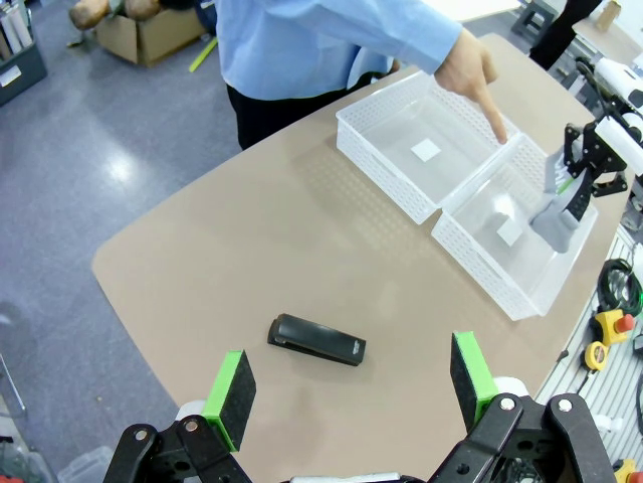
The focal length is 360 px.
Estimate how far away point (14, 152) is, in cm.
152.7
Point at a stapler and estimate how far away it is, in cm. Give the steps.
Location: (316, 340)
Endpoints: (271, 327), (364, 353)
Size in the image = sqrt((364 - 271)^2 + (353 - 327)^2) = 97 px
Real size: about 11.6 cm
Distance = focal length * real size / size in the image = 360 * 11.6 / 97 = 43.1 cm
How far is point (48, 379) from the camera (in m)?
1.102
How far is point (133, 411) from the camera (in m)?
1.125
